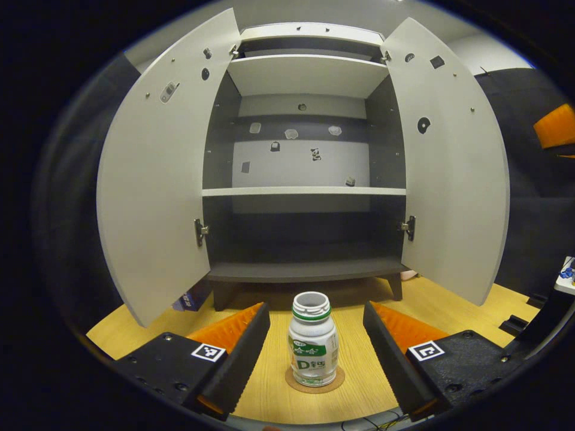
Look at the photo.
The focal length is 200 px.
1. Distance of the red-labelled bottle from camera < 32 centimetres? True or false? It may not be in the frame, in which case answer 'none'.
none
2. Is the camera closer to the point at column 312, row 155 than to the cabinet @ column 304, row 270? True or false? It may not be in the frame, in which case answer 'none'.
false
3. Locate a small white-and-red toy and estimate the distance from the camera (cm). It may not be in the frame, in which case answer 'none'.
none
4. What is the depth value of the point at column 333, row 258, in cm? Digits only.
47.5
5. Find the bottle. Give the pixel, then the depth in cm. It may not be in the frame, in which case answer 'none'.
column 311, row 346, 15.2 centimetres
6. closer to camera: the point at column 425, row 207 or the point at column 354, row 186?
point at column 425, row 207
